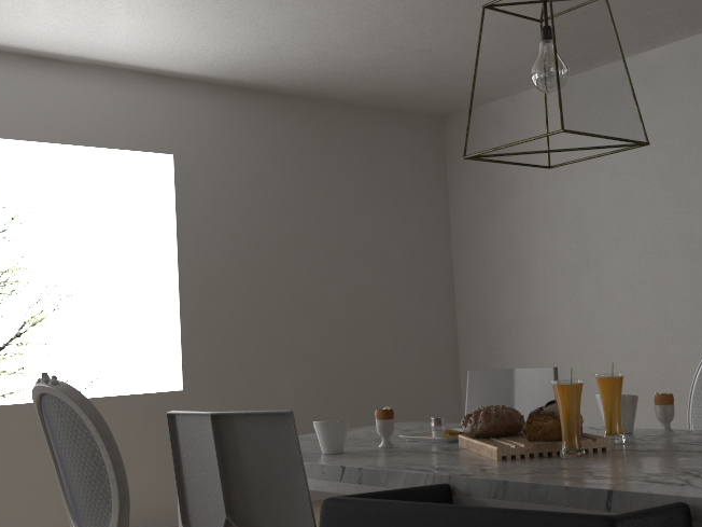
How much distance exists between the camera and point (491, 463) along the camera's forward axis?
2.00 m

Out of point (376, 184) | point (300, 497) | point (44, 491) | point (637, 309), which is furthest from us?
point (376, 184)

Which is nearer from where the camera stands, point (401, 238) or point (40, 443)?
point (40, 443)

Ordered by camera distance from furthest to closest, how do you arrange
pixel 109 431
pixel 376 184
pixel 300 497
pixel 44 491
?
pixel 376 184 > pixel 44 491 > pixel 109 431 > pixel 300 497

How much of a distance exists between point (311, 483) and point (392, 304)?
3.79 meters

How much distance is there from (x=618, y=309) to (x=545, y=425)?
3361 millimetres

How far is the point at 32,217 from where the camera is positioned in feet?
16.9

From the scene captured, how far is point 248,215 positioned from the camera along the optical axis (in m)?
5.45

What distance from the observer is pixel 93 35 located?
14.9 feet

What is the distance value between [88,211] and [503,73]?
2448 millimetres

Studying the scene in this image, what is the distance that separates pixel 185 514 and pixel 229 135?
3694mm

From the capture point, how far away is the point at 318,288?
5683 millimetres

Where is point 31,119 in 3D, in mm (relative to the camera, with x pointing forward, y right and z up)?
(4771, -1551, 703)

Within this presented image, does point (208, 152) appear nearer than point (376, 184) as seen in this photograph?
Yes

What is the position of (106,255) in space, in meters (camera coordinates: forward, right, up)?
(5.35, -1.34, 0.04)

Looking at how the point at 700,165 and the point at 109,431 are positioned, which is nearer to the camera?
the point at 109,431

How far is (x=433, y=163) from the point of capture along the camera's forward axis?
6.36 meters

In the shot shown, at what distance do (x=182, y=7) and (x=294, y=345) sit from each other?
2.10 m

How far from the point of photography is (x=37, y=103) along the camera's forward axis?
15.7 ft

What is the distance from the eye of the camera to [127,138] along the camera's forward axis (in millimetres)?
5059

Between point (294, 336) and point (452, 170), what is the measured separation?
1672 mm

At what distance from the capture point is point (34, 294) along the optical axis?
5.10 m

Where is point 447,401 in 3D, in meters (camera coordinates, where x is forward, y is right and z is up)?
(6.20, 0.63, -0.90)
